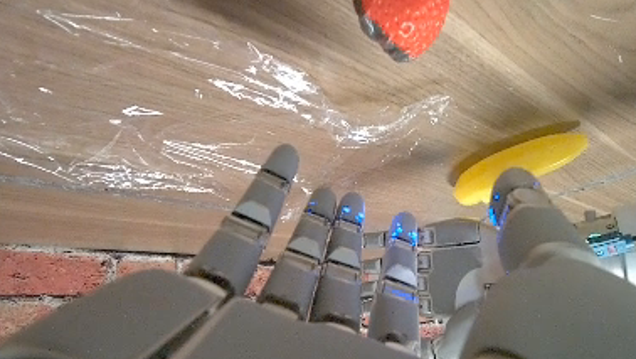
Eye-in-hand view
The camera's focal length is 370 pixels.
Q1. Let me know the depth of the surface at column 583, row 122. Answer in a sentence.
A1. In camera coordinates, the surface at column 583, row 122 has a depth of 328 mm.

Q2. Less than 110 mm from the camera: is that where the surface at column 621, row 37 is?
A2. no

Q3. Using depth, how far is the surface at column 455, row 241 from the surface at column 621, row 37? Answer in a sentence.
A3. Measured point to point, the surface at column 455, row 241 and the surface at column 621, row 37 are 188 mm apart.

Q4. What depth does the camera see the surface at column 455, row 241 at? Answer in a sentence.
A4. The photo places the surface at column 455, row 241 at a depth of 337 mm.

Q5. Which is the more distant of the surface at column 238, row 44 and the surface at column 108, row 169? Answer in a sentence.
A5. Looking at the surface at column 238, row 44 and the surface at column 108, row 169, the one further back is the surface at column 108, row 169.

